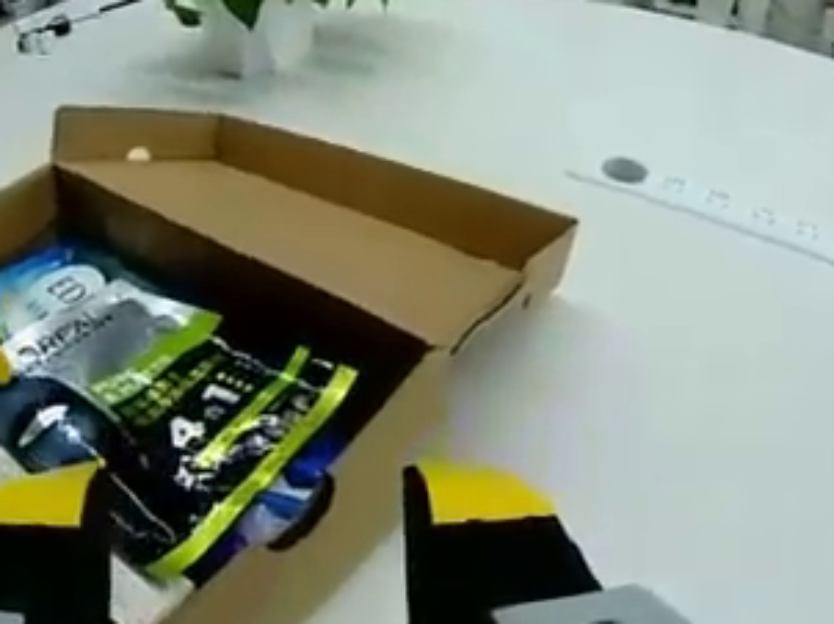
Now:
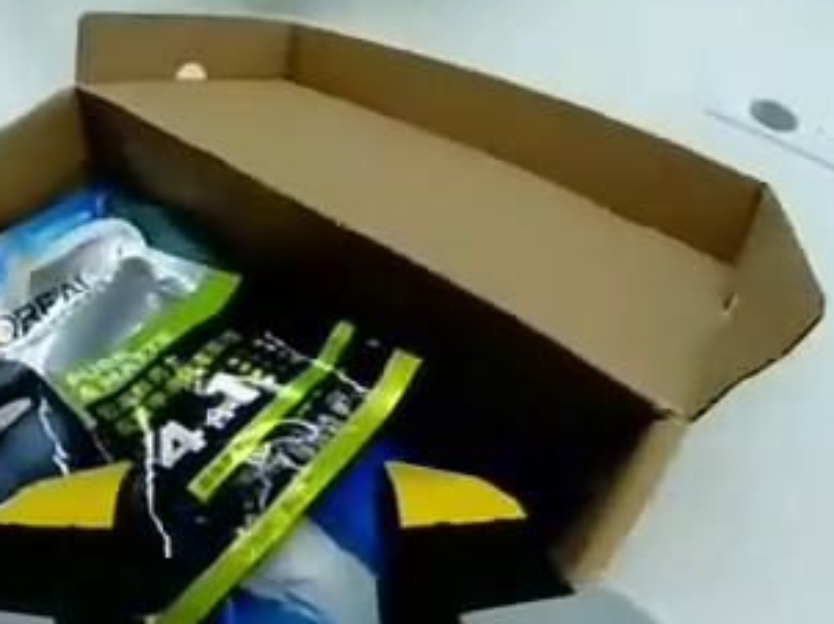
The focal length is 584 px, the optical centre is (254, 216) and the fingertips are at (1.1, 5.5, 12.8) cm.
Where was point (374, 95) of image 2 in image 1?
[282, 172]
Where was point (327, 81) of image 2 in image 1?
[245, 161]
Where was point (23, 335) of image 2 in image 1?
[45, 359]
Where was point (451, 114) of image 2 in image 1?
[341, 186]
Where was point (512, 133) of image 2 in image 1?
[385, 198]
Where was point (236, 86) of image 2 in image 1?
[173, 165]
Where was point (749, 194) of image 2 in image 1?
[560, 227]
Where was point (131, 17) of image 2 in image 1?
[93, 110]
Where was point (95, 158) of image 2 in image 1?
[63, 218]
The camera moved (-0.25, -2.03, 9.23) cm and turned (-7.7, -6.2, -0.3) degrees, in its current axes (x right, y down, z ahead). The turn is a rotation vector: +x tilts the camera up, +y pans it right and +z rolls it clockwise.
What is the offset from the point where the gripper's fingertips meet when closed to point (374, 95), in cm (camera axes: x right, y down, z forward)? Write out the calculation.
In image 1: (282, 172)
Lens distortion: too large to triangulate
Depth ≈ 32.6 cm
Right of the camera ≈ 6.9 cm
Down from the camera ≈ -7.0 cm
From the fingertips = (right, down, depth) − fingertips = (6.9, -7.0, 32.6) − (1.1, 5.5, 12.8) = (5.8, -12.5, 19.8) cm
If I closed now, would that point be between the fingertips? no
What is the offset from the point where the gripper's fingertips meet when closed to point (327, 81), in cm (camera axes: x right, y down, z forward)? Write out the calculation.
In image 1: (245, 161)
Lens distortion: too large to triangulate
Depth ≈ 35.1 cm
Right of the camera ≈ 4.5 cm
Down from the camera ≈ -8.3 cm
From the fingertips = (right, down, depth) − fingertips = (4.5, -8.3, 35.1) − (1.1, 5.5, 12.8) = (3.4, -13.8, 22.3) cm
If I closed now, would that point be between the fingertips? no
